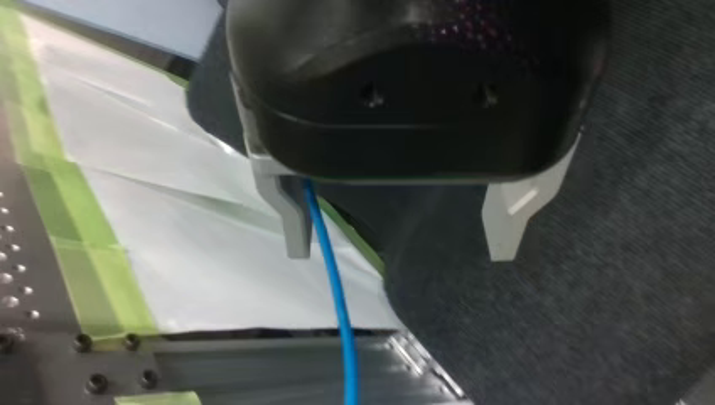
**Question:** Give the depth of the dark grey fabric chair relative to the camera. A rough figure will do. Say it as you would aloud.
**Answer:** Forty-seven centimetres

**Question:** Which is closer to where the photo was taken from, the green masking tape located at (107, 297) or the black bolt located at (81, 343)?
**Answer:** The black bolt

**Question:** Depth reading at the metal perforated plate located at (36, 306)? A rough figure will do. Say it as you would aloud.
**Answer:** Thirty centimetres

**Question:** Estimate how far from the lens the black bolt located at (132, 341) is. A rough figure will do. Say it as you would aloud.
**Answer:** Thirty-two centimetres

